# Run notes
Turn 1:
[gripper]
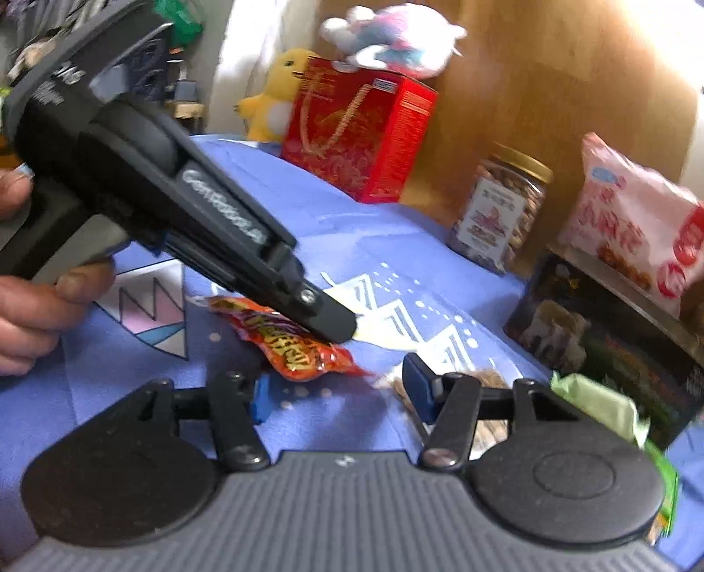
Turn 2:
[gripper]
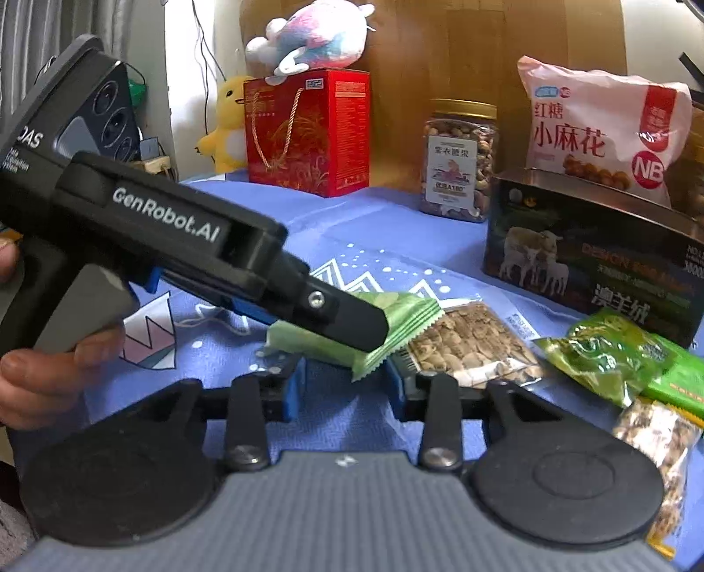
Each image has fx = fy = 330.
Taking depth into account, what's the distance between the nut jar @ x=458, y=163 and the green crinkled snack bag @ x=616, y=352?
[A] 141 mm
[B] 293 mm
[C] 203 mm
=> B
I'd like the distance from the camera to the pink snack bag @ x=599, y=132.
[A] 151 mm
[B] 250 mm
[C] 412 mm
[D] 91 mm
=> B
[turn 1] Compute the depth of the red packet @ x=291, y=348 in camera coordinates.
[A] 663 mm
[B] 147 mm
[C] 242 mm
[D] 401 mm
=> B
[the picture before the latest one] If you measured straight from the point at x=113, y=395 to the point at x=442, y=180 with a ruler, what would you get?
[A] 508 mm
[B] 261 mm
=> A
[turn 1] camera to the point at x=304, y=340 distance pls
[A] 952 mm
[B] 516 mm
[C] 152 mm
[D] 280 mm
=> C
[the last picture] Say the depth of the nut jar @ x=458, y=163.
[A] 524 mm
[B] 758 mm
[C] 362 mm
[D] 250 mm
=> C
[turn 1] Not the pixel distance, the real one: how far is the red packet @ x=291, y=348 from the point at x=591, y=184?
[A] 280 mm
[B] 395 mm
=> B
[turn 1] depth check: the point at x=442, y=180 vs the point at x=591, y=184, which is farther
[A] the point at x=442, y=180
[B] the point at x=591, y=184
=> A
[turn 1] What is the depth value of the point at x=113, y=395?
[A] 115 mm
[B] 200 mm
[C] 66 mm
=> A
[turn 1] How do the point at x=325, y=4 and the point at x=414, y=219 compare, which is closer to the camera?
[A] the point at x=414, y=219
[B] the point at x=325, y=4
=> A
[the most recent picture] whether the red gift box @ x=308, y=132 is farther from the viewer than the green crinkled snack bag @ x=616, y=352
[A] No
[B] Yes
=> B
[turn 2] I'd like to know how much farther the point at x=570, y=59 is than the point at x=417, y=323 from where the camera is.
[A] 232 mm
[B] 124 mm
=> B
